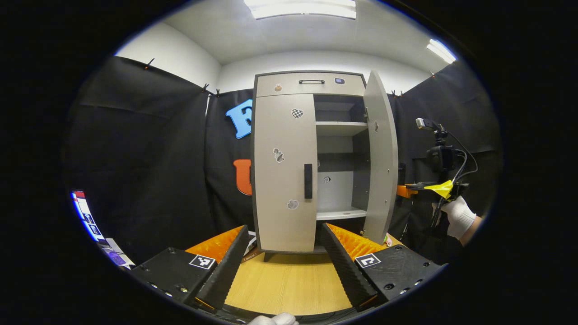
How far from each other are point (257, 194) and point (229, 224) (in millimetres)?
842

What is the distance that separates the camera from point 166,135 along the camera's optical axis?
697 millimetres

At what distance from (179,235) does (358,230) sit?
3.910 ft

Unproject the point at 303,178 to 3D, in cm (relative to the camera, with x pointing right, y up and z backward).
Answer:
(6.3, -6.3, -58.4)

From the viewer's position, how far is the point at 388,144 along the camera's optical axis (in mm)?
377

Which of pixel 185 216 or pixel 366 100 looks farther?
pixel 185 216

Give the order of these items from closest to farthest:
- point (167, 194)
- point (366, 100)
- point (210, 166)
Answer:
point (366, 100), point (167, 194), point (210, 166)

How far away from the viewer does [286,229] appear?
1.975 ft

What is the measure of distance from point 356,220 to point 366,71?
6.095 ft

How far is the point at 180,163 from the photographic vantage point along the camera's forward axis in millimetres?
826

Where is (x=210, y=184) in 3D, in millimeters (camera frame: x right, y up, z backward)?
(-685, -200, -1134)

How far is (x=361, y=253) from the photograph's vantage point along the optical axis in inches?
3.20

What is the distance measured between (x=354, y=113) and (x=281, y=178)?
0.601 m

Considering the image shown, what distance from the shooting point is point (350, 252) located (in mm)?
86

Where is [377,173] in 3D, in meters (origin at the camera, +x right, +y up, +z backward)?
(0.349, -0.036, -0.486)

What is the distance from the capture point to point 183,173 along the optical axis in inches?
33.37

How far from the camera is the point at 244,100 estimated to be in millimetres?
1137

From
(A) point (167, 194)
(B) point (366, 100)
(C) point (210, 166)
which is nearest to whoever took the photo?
(B) point (366, 100)

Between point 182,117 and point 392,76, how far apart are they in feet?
7.568

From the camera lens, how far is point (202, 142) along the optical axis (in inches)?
40.70

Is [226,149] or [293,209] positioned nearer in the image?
[293,209]

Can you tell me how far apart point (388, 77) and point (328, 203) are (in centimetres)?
181.8
